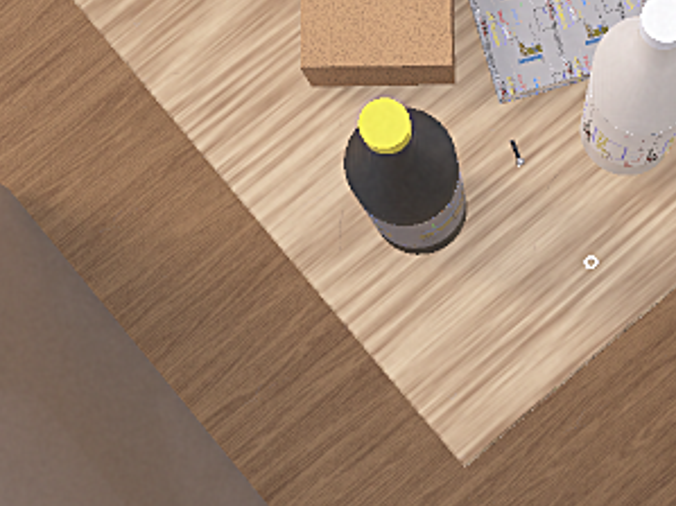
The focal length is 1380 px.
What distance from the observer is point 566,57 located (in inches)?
43.10

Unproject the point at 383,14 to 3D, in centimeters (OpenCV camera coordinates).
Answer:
(3.6, -18.5, 107.6)

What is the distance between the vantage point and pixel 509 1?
43.58 inches

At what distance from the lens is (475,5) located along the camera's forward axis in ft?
3.64

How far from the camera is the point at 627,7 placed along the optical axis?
1.09 m

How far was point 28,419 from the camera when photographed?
1241 millimetres

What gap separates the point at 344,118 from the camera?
1.13 metres

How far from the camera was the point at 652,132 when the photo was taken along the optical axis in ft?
3.08

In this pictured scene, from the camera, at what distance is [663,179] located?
3.579 feet

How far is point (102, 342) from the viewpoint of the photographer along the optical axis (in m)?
1.75
